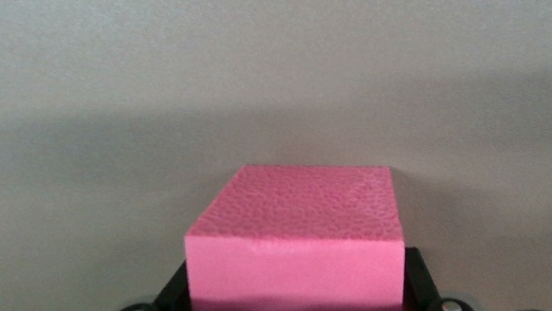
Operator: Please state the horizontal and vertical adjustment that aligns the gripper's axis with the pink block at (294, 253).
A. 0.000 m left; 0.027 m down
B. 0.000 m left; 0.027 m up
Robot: B.
